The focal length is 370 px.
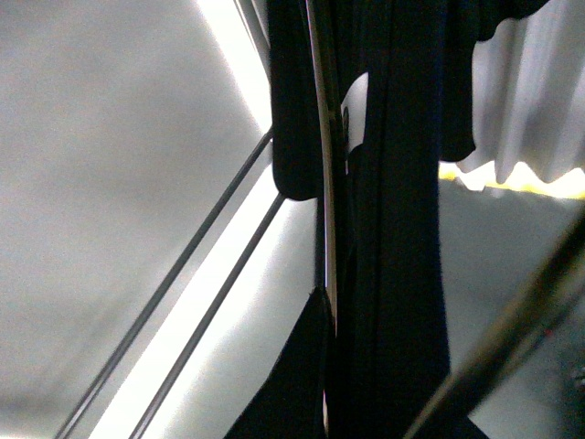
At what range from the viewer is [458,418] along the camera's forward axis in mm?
58

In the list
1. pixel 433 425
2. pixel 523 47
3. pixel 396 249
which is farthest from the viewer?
pixel 523 47

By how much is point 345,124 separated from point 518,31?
1050 millimetres

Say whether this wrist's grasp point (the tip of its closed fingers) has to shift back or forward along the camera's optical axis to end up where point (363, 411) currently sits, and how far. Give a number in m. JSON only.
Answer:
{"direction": "back", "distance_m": 0.029}

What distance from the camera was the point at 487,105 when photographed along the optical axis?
43.69 inches

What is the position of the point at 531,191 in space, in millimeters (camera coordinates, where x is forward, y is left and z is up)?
(1277, -846, 117)

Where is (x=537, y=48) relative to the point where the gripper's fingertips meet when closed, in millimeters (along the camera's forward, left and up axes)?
(822, -618, 467)

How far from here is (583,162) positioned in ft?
3.787

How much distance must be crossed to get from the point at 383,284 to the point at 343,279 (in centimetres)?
1.5

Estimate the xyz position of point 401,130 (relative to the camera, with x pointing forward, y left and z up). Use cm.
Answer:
(8.7, -2.6, 2.2)

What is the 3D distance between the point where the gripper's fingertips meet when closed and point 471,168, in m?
1.387

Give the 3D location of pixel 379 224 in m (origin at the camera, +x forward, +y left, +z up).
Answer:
(0.081, -0.019, 0.000)

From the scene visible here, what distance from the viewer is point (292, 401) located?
6.1 centimetres

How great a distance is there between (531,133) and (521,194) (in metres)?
0.234

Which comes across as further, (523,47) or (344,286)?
(523,47)

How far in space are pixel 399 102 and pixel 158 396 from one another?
2.546 ft

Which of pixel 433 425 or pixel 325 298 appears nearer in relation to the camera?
pixel 433 425

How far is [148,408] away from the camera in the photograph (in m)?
0.700

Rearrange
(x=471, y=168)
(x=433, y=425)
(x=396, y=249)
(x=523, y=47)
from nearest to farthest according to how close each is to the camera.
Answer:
(x=433, y=425)
(x=396, y=249)
(x=523, y=47)
(x=471, y=168)

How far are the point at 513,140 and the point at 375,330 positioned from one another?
131.0 centimetres

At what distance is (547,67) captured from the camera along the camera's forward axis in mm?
974

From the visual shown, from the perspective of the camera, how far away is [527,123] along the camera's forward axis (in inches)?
44.21

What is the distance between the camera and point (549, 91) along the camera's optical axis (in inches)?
39.83

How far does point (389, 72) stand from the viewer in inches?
3.63

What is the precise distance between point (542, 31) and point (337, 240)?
1111mm
